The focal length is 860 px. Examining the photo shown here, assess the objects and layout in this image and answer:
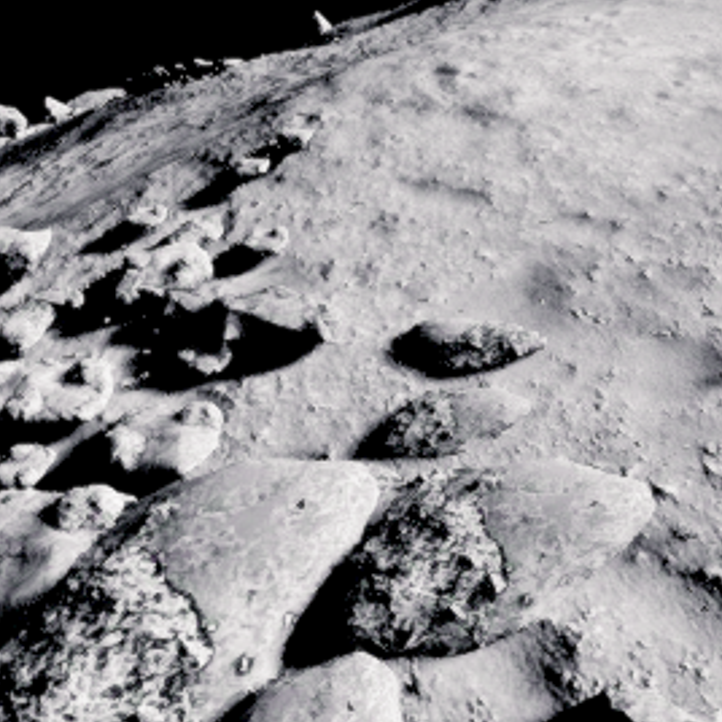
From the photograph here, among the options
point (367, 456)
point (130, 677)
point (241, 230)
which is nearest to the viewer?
point (130, 677)

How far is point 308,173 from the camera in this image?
11.4 meters

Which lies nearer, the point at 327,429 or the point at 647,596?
the point at 647,596

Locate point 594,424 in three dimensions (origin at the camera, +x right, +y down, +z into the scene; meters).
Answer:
(1.66, 0.49, 6.19)

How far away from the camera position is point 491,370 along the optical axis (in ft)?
22.9

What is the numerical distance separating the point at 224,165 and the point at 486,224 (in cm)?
469

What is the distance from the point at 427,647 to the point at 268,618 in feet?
3.13

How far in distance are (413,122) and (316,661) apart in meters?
9.02

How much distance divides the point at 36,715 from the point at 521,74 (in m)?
11.5

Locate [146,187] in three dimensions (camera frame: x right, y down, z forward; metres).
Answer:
(-2.95, -2.30, 12.21)

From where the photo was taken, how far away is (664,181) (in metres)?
9.18

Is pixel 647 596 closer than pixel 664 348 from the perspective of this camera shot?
Yes

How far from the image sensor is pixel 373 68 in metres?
15.1

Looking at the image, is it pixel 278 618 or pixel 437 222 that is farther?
pixel 437 222

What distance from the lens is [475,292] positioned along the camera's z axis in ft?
26.4

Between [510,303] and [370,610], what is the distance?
12.2 ft

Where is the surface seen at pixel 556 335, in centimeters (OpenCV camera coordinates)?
(160, -16, 722)

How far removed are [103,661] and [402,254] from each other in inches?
213

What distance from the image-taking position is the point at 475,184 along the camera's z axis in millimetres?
10080

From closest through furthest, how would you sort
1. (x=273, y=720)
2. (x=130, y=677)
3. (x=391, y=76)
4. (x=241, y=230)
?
(x=273, y=720) < (x=130, y=677) < (x=241, y=230) < (x=391, y=76)

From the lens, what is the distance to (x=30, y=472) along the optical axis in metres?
6.65

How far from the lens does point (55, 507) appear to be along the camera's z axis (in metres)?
5.97

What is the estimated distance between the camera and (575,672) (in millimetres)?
4489
